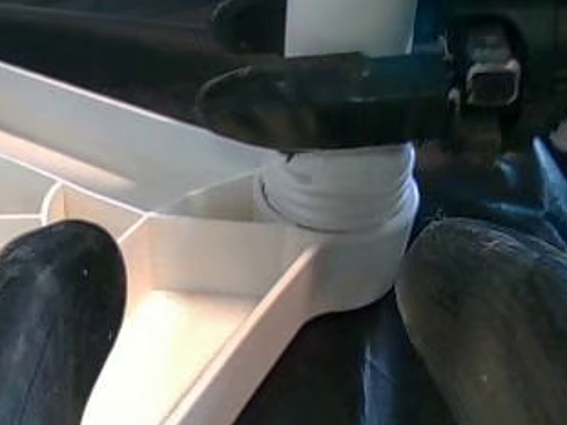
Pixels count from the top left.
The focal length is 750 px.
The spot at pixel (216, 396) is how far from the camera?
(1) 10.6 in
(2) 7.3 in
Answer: (2) 7.3 in
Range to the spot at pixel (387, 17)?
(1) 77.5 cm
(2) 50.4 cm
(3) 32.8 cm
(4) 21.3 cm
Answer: (4) 21.3 cm
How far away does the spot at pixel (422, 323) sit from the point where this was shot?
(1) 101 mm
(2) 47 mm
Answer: (1) 101 mm
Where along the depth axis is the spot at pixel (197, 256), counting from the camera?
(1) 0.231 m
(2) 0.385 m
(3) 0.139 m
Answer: (1) 0.231 m
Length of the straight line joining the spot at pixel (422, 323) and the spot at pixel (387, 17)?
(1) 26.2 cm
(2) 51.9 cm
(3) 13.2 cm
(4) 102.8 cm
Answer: (3) 13.2 cm
